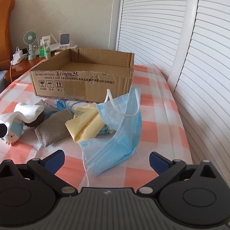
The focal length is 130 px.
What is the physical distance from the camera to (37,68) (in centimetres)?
29.4

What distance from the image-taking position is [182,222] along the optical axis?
0.03m

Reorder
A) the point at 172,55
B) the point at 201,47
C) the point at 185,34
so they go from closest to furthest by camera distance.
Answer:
the point at 201,47 → the point at 185,34 → the point at 172,55

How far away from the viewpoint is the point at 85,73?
259mm

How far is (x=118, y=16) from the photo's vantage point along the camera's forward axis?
863 millimetres

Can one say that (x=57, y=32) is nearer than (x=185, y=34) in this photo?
No

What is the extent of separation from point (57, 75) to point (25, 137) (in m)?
0.15

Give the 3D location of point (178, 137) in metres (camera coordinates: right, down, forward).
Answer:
(0.131, 0.046, 0.247)

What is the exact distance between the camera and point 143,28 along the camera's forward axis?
605 mm

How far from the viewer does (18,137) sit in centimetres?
19.6

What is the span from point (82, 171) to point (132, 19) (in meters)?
0.89

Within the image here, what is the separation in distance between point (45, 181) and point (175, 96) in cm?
47.5

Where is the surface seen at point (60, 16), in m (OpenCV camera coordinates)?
(-0.405, -0.780, 0.747)

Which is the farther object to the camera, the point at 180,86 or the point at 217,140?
the point at 180,86

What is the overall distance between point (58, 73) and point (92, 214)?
0.931 feet

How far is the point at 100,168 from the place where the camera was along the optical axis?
6.89 inches

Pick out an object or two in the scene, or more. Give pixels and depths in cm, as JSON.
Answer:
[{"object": "blue face mask", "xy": [121, 131], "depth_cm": 18.1}, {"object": "grey cloth", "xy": [54, 127], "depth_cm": 21.8}, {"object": "white louvred door", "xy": [209, 71], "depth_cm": 28.1}, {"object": "small plush toy", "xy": [14, 132], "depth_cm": 18.2}, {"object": "open cardboard box", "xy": [83, 83], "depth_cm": 27.5}, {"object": "pink-and-white checked tablecloth", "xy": [165, 134], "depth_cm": 25.2}]

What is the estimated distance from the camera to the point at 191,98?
0.37 meters
